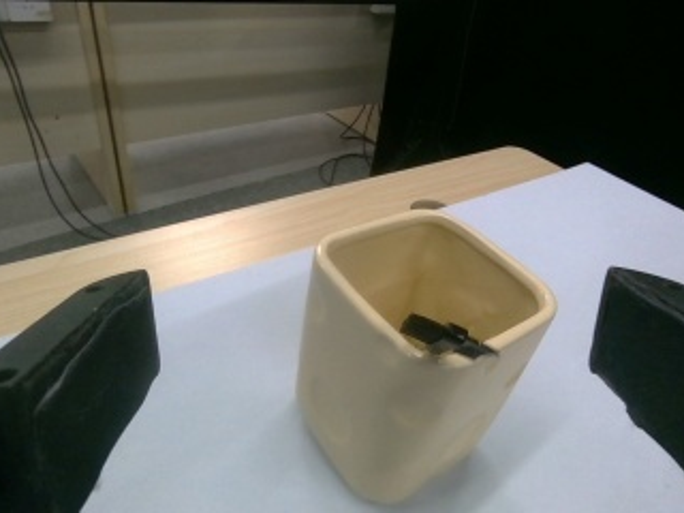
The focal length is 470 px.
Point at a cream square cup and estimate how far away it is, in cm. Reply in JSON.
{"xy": [420, 353], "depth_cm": 15.2}
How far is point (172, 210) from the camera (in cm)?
154.3
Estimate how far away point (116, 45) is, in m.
1.175
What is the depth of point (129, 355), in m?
0.081
